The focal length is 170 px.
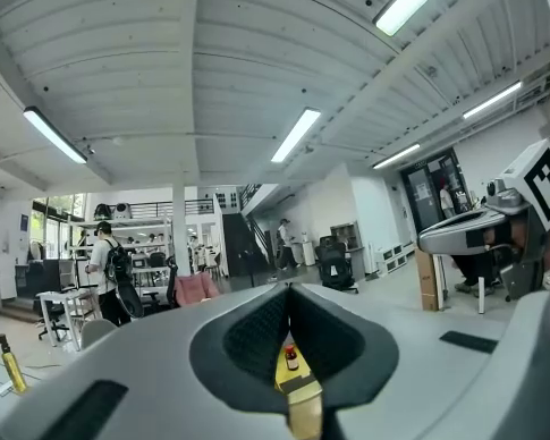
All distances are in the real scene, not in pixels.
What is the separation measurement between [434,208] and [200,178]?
6.31m

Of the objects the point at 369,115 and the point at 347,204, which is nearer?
the point at 369,115

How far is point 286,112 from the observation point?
2.06 m

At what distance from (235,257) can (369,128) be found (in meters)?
4.87

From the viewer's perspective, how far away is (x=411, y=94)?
1663 millimetres

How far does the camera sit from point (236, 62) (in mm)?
1224

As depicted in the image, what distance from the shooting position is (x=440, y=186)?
3.58 meters

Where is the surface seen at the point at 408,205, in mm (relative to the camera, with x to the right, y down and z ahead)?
(4188, -346, 4507)

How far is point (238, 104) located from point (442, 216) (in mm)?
5727

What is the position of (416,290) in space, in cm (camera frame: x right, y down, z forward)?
(221.3, 120.4, 217.8)

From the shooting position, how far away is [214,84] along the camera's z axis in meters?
1.44

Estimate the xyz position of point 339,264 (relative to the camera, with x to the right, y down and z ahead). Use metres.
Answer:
(1.135, 0.817, 2.924)

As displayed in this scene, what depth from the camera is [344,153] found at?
350.1 cm

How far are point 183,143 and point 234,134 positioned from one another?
83.6 centimetres

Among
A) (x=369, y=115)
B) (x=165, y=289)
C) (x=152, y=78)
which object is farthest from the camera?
(x=165, y=289)

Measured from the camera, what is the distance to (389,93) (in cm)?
169.1

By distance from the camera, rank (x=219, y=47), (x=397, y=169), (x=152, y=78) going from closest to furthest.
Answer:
(x=219, y=47) → (x=152, y=78) → (x=397, y=169)

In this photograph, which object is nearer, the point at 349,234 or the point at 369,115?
the point at 369,115

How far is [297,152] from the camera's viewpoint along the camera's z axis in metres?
3.24

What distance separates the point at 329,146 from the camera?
10.266 ft

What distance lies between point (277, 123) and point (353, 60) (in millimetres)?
1315

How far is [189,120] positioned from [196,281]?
2.46 m

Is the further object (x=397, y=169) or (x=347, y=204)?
(x=397, y=169)
